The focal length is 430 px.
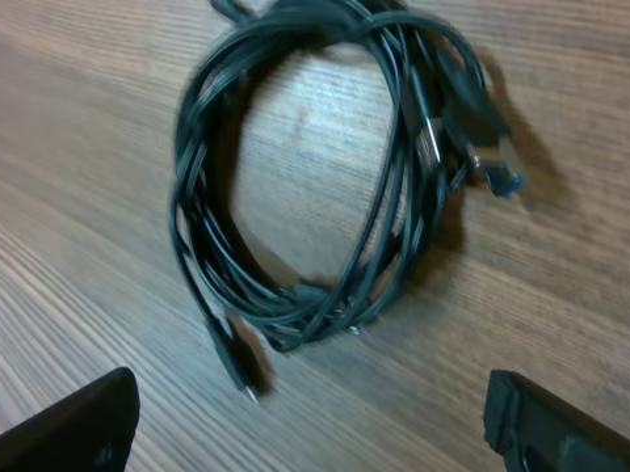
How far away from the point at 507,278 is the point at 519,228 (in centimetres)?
1.6

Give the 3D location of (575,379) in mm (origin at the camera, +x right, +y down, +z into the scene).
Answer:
(77, 42, 124)

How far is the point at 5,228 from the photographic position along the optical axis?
11.53 inches

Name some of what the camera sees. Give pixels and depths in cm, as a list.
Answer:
- coil (323, 184): 16.5 cm

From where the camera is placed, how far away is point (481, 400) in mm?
137

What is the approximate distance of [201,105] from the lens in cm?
18.0

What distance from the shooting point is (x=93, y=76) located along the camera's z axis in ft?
0.781

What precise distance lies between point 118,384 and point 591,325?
0.125 metres

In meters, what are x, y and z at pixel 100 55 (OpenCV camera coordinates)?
(-0.119, -0.100, 0.235)

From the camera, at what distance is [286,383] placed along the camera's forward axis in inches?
6.94

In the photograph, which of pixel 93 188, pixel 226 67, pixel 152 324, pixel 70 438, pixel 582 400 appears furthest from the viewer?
pixel 93 188

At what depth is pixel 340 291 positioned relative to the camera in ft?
0.492

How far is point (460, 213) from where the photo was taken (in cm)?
14.0

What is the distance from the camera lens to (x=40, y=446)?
0.062 metres

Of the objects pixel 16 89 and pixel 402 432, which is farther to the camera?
pixel 16 89

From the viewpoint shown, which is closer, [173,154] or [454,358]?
[454,358]

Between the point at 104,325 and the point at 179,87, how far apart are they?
0.137m

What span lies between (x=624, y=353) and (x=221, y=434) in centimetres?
16.2
